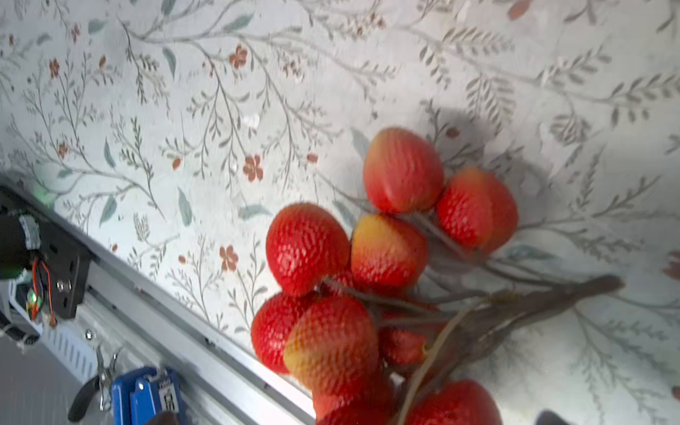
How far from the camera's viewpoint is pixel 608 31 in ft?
0.50

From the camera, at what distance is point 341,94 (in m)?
0.22

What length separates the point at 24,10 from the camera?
0.41m

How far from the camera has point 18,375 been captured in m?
0.41

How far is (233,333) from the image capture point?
0.26m

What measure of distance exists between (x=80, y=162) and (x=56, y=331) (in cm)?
16.3

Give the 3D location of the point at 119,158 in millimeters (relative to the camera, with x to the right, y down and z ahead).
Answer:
(-191, -44, 323)

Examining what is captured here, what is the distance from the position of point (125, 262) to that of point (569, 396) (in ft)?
1.10

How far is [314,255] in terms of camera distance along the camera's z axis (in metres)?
0.15

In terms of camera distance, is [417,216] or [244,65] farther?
[244,65]

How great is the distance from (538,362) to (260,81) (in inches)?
8.94

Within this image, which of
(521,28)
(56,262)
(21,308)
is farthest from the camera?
(21,308)

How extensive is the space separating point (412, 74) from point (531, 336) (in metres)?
0.14

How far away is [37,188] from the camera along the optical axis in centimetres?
39.3

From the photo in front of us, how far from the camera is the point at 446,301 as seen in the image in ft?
0.58

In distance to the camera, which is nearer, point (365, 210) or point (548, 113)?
point (548, 113)

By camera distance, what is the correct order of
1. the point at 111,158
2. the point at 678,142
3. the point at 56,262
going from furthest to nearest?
the point at 56,262 > the point at 111,158 > the point at 678,142

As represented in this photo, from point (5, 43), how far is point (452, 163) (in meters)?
0.52

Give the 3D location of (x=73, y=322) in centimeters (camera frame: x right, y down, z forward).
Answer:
(-25.7, 10.1, 35.4)

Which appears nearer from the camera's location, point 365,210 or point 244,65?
point 365,210

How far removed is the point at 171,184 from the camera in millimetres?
290

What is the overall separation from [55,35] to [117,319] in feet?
0.89

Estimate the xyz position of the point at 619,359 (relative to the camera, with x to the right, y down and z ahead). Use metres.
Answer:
(0.122, 0.060, 0.146)
